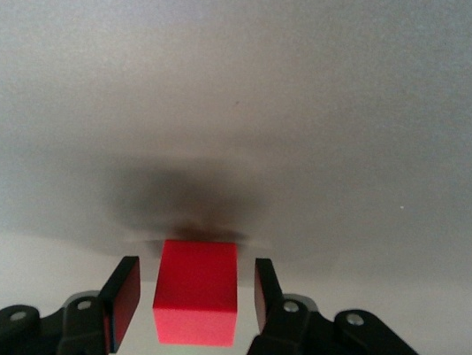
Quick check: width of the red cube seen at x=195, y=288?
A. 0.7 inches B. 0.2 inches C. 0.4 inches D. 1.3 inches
D
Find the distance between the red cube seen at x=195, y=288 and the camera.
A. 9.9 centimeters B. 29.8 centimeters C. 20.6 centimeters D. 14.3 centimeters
D
